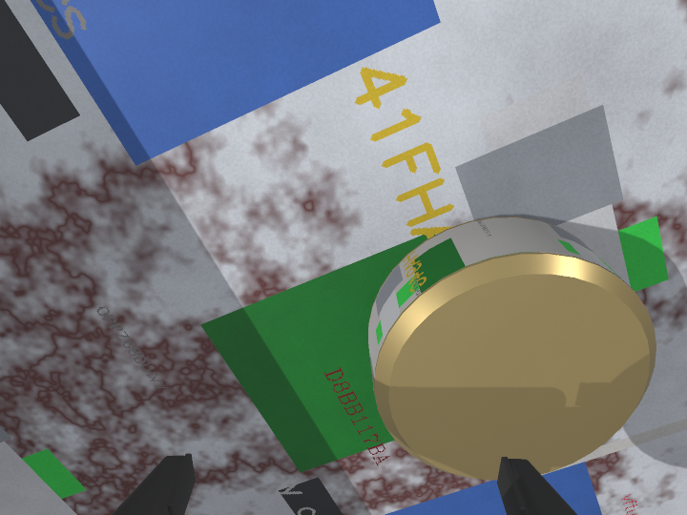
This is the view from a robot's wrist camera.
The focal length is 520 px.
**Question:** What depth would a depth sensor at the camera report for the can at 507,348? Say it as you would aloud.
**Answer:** Fifteen centimetres.

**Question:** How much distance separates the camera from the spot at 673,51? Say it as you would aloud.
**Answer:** Fifteen centimetres.

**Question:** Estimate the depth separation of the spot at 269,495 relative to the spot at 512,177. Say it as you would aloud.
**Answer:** Six centimetres.

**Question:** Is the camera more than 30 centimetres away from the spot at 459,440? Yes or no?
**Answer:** No.

